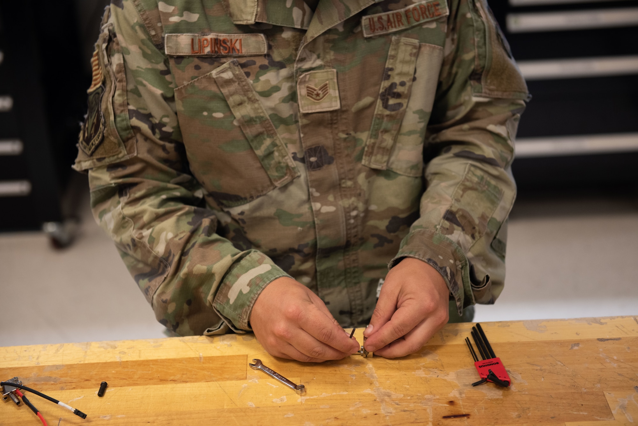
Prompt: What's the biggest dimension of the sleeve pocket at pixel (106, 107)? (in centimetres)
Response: around 19.3 centimetres

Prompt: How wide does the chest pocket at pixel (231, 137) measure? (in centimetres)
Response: around 11.2 centimetres

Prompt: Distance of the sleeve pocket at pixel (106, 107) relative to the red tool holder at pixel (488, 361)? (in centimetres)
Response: around 54.3 centimetres

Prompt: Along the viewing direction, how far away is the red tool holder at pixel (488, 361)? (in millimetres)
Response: around 844 millimetres

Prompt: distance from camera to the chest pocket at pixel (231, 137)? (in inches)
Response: around 37.5 inches

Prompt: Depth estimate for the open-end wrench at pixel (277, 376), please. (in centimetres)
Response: around 83.8 centimetres

